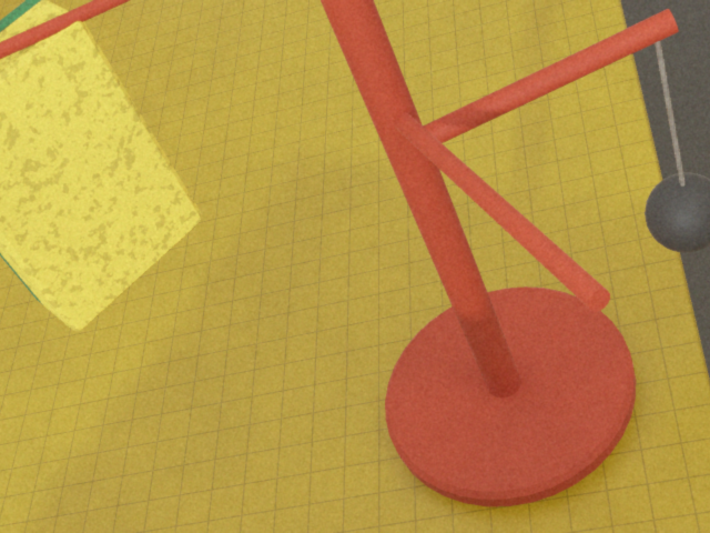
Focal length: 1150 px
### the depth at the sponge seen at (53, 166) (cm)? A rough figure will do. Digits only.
39

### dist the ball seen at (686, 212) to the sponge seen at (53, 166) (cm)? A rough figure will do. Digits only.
31

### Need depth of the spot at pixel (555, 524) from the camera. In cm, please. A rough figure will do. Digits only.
60

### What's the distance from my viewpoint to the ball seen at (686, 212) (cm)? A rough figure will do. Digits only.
55

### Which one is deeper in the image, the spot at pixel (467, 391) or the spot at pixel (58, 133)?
spot at pixel (467, 391)

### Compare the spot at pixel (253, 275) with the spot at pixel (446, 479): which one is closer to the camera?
spot at pixel (446, 479)

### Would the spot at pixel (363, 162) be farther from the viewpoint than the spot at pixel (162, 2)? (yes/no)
no

